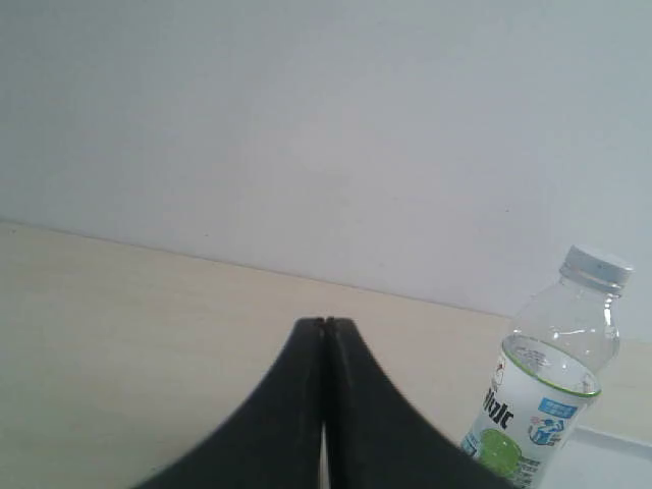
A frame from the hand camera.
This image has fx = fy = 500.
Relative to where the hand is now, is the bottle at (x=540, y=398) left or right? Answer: Right
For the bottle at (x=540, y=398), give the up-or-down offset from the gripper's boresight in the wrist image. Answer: Down: 0.160 m
